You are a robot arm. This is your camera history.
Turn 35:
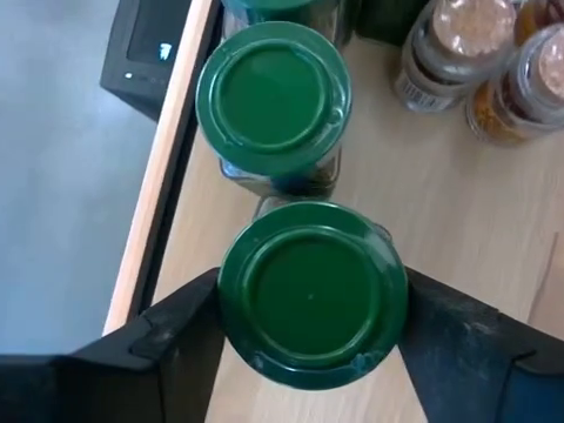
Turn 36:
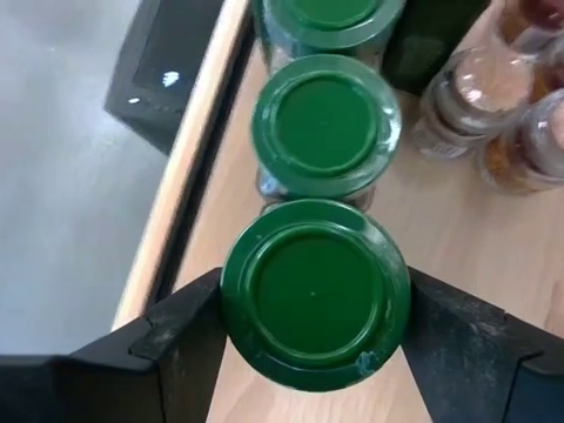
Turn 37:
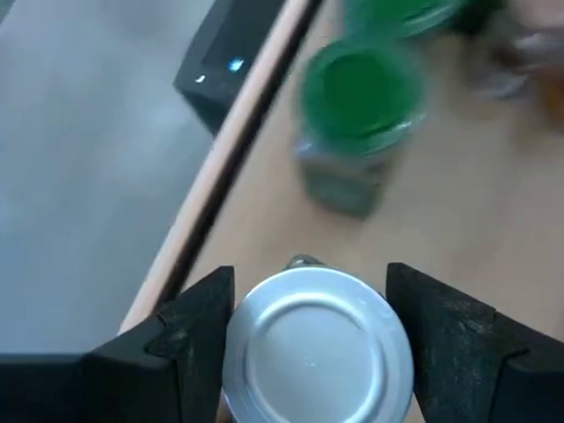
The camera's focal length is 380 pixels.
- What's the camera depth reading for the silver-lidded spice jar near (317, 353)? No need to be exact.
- roughly 9 cm
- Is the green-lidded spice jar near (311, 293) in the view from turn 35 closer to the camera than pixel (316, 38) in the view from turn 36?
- yes
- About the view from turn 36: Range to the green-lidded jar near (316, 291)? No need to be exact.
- roughly 9 cm
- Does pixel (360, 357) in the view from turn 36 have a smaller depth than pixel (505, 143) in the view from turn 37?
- yes
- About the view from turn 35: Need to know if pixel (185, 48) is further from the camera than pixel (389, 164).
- yes
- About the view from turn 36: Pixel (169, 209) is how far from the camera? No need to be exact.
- roughly 23 cm
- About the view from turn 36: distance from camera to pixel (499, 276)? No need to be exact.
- roughly 20 cm
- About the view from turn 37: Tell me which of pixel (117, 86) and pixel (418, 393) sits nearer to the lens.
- pixel (418, 393)
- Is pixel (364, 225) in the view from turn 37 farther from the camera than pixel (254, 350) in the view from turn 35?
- yes
